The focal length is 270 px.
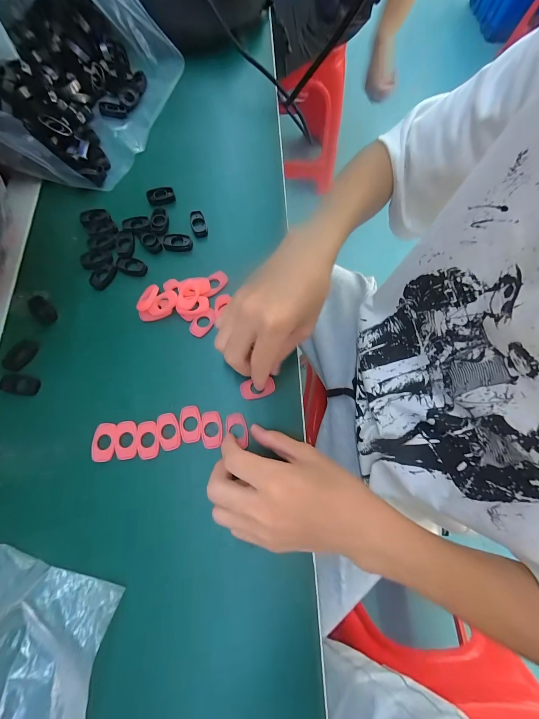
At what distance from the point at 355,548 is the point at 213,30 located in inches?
25.20

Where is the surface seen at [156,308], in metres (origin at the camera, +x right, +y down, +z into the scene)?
(-0.113, -0.052, 0.270)

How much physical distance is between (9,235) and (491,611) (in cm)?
52.9

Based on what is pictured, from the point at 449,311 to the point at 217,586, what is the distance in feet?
1.346

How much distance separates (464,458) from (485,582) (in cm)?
13.2

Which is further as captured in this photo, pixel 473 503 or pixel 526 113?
pixel 473 503

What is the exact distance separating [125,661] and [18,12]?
26.50 inches

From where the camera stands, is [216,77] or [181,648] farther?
[216,77]

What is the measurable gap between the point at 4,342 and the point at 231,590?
14.29 inches

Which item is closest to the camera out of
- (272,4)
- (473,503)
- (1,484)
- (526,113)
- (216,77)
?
(526,113)

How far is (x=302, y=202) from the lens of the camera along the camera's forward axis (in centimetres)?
140.2

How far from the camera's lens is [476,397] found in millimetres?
267

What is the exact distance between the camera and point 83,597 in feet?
0.638

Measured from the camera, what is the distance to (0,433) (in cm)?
23.9

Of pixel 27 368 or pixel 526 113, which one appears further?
pixel 27 368

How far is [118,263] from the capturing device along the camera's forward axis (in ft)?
0.944

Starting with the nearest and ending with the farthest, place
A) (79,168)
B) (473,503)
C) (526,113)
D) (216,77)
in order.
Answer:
1. (526,113)
2. (473,503)
3. (79,168)
4. (216,77)

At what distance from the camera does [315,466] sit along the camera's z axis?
0.648 ft

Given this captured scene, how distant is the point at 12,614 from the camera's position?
0.637 feet

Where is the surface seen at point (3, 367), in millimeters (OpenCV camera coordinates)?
(-249, 7, 254)

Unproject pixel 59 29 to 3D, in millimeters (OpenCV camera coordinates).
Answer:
(-253, -398, 323)

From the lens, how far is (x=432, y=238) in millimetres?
265

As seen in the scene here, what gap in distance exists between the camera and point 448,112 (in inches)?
9.61
